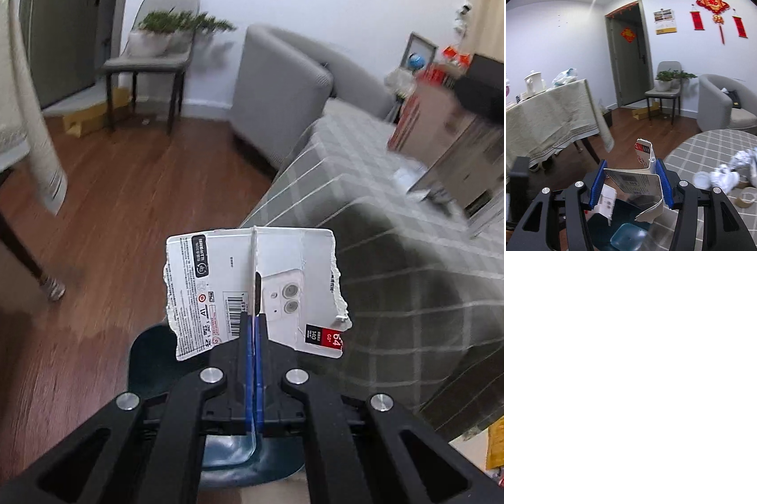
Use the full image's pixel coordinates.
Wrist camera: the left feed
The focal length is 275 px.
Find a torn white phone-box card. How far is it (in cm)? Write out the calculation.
Position in the image: (220, 286)
Edges: (166, 294), (340, 291)
Size in pixels = sqrt((340 - 166)^2 + (294 - 291)^2) = 174 px
Real size ≈ 9.5 cm
Distance = focal length * real size / size in pixels = 275 * 9.5 / 174 = 15.0 cm
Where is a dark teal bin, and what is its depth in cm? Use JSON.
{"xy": [148, 358], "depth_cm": 36.8}
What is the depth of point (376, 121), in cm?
43.9
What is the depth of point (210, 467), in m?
0.414
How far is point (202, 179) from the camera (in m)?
1.097
